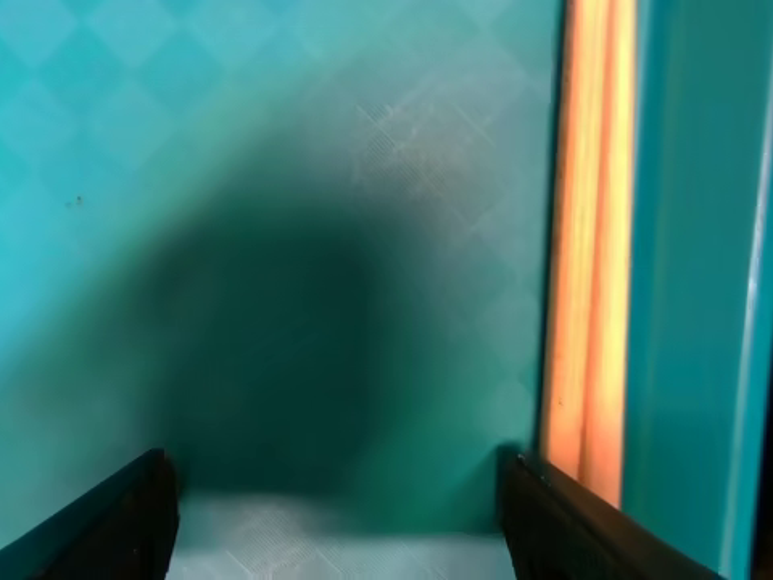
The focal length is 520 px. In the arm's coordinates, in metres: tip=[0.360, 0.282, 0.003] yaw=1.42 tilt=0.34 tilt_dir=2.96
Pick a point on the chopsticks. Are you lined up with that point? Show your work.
Chopsticks: at (586, 242)
Going straight down, the gripper lands at: (338, 466)
Error right in the image ≈ 0.043 m
Error up in the image ≈ 0.043 m
Image right, in the arm's axes = (cos(yaw), sin(yaw)) = (cos(1.42), sin(1.42)) = (0.150, 0.989)
Image up, in the arm's axes = (-sin(yaw), cos(yaw)) = (-0.989, 0.150)
Move = error right × image right + error up × image up = 0.043 × (0.150, 0.989) + 0.043 × (-0.989, 0.150) = (-0.036, 0.049) m
Target = tip + move = (0.360, 0.282) + (-0.036, 0.049) = (0.324, 0.331) m
Length of the move = √((-0.036)² + 0.049²) = 0.061 m
Lined up (within 0.02 m)? 0.061 ≥ 0.02, so no
